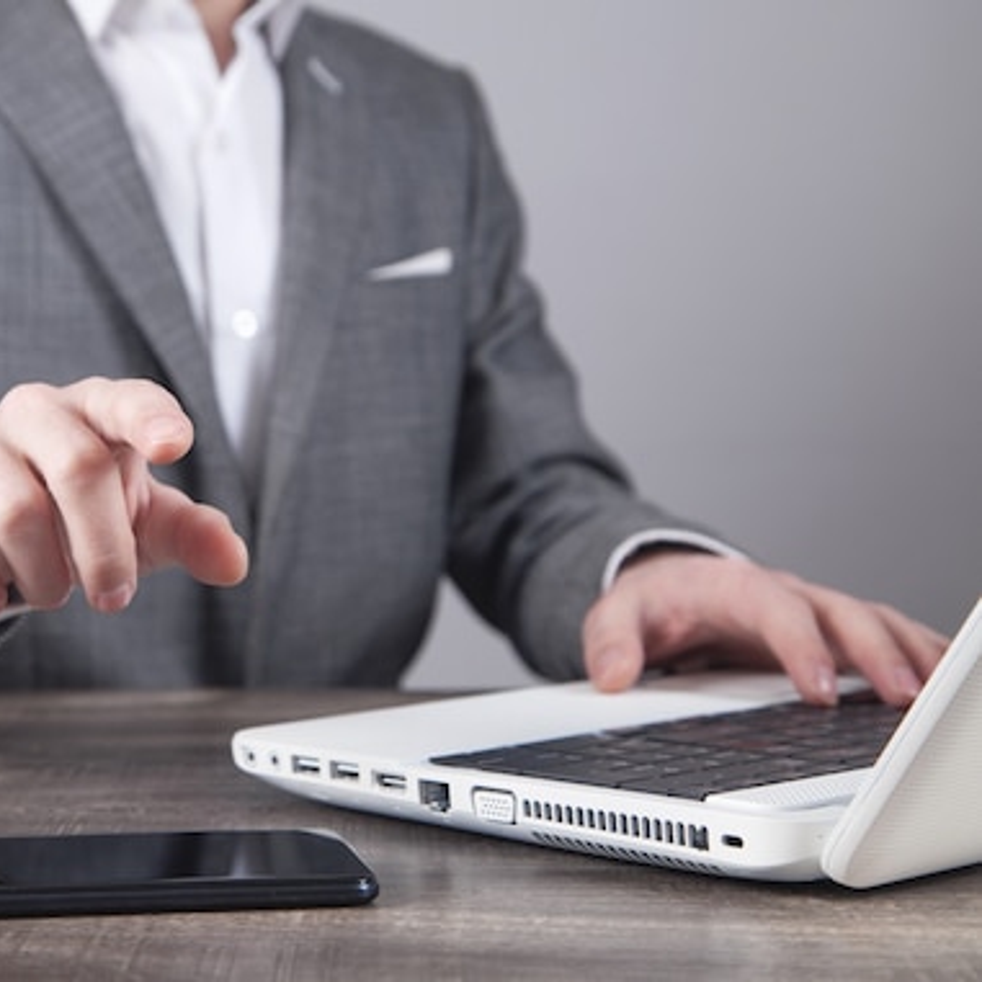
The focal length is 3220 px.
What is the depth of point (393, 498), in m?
1.552
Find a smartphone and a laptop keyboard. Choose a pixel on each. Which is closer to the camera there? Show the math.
Smartphone: at (86, 877), depth ≈ 85.9 cm
Laptop keyboard: at (707, 748), depth ≈ 95.7 cm
Depths: 85.9 < 95.7
Answer: smartphone
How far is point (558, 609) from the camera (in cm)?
139.5
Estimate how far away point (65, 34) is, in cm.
147.8
